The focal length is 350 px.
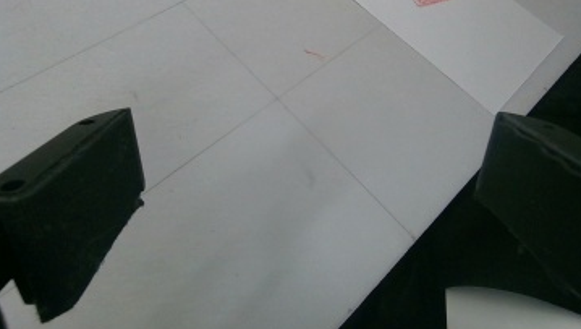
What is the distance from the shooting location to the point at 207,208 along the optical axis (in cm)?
17.3

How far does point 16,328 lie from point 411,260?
18.8 cm

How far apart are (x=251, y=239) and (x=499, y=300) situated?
0.15m

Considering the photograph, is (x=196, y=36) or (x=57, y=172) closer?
(x=57, y=172)

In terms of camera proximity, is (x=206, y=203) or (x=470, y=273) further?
(x=470, y=273)

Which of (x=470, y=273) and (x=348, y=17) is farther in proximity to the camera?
(x=348, y=17)

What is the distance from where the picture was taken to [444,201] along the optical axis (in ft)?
0.64

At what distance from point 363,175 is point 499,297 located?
10.7 cm

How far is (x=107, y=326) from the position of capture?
0.484ft

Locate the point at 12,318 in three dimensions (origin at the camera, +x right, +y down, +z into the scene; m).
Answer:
(-0.114, 0.063, 0.143)

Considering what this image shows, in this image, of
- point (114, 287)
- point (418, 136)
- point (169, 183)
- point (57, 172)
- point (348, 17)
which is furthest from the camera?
point (348, 17)

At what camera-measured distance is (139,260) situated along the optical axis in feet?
0.52

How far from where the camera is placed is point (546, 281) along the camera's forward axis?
0.647 ft

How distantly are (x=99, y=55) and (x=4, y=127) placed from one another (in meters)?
0.06

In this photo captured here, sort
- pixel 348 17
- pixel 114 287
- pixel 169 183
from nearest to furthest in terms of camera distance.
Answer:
pixel 114 287 < pixel 169 183 < pixel 348 17

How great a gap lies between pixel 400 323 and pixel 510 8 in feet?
0.80

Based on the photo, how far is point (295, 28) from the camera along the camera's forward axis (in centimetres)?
22.6

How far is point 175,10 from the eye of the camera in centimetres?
21.7

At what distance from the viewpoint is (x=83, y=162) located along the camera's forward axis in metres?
0.07

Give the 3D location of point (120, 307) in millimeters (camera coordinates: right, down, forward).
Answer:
(-73, 61, 151)

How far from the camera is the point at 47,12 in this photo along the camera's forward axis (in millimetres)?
202

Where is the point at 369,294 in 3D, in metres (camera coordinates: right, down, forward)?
(0.038, 0.062, 0.169)

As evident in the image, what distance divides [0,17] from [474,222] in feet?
1.00
